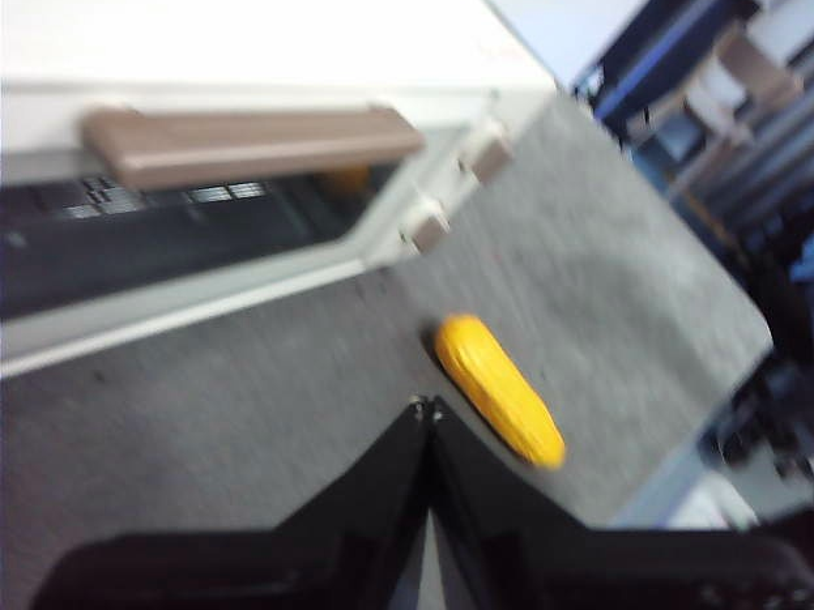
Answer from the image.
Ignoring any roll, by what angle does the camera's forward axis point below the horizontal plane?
~41 deg

